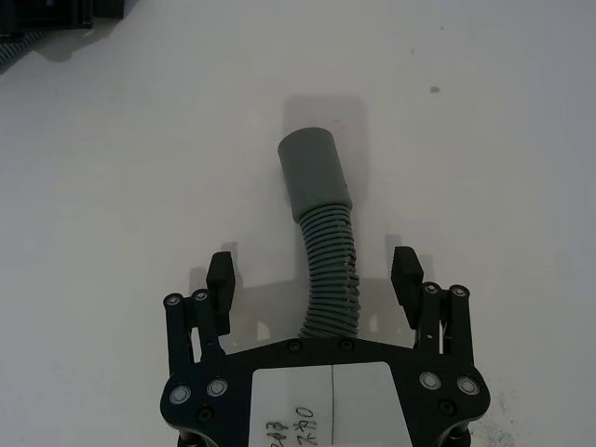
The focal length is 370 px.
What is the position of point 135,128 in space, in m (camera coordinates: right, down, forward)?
(-0.088, -0.051, 0.196)

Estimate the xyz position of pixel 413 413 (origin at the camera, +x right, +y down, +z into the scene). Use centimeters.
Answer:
(3.1, 5.2, 9.9)

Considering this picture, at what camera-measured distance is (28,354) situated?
168 millimetres

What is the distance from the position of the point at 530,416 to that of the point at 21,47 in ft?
1.075

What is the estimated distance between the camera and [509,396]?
0.162m

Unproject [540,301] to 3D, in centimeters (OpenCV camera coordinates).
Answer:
(11.3, 3.7, 17.1)

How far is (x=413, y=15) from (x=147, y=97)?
0.160 m

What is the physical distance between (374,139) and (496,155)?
2.48 inches

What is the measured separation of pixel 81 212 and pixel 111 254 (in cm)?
2.8

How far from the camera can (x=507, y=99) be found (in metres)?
0.196

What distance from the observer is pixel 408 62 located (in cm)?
20.3

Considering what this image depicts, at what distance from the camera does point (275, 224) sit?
0.598ft

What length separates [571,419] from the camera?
0.158 metres

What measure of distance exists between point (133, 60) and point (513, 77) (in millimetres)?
214

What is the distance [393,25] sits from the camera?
8.29 inches

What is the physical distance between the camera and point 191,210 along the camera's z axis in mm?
185

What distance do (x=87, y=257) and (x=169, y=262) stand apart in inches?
1.63

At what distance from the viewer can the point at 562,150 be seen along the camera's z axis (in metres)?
0.188
